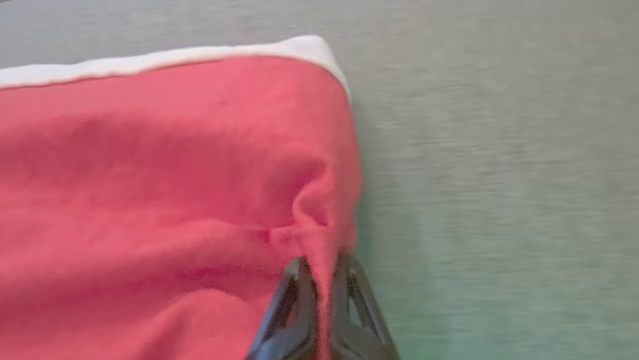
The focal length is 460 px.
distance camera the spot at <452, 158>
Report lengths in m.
0.157 m
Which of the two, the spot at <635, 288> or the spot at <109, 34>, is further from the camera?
the spot at <109, 34>
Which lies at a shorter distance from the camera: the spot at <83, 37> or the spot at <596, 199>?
the spot at <596, 199>
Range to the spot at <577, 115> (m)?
0.162 m
